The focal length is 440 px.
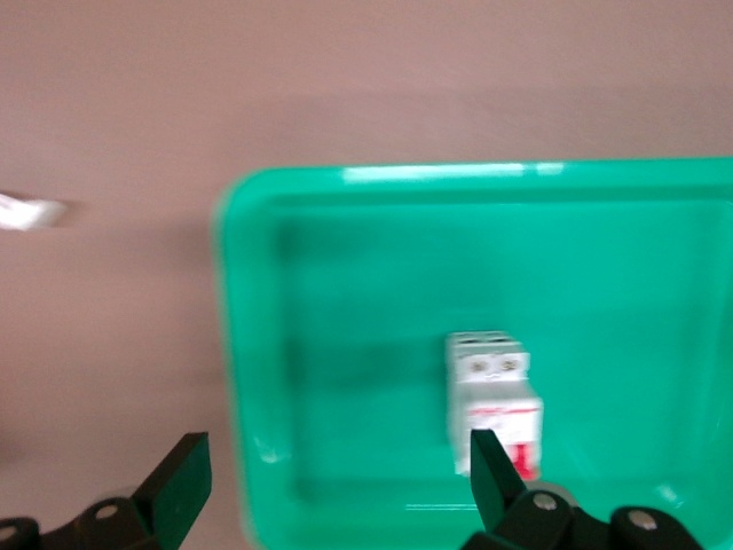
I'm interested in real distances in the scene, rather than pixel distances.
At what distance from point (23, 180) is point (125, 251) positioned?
0.242 ft

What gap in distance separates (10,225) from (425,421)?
0.939ft

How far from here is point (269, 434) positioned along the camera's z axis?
286 mm

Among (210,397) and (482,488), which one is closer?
(482,488)

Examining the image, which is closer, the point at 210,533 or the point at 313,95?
the point at 313,95

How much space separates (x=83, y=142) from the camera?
0.266 metres

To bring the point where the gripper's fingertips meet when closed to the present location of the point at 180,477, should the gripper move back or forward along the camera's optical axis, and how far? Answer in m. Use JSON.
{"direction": "back", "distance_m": 0.039}

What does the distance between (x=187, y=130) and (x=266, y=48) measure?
0.066 m

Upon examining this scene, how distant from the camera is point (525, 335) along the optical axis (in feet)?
0.939

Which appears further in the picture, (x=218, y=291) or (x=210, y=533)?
(x=210, y=533)

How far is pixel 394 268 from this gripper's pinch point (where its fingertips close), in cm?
13.4

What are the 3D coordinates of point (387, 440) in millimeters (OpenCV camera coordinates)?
(13, 114, 307)

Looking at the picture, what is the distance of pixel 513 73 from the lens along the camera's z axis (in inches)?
9.82

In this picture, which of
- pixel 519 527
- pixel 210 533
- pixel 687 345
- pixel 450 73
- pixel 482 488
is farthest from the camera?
pixel 210 533

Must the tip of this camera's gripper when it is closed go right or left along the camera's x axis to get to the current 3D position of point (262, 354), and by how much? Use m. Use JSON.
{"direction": "left", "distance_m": 0.055}

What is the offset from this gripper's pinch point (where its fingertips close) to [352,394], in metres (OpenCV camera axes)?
(-0.001, 0.020, 0.136)

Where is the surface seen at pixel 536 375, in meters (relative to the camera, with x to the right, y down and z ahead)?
(0.111, 0.065, 0.293)

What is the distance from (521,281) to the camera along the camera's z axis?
278 mm

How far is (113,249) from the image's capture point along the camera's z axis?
0.922 feet

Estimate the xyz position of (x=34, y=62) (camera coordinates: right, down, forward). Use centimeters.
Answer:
(-19.4, -12.5, 25.6)

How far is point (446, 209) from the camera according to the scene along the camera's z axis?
0.268 metres

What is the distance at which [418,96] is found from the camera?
0.834 ft

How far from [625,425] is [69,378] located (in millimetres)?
383

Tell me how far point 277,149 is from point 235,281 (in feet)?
0.269

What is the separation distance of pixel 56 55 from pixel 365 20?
180 mm

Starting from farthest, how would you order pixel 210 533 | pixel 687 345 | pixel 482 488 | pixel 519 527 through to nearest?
pixel 210 533 > pixel 687 345 > pixel 482 488 > pixel 519 527

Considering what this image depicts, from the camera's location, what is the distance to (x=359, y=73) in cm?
25.2
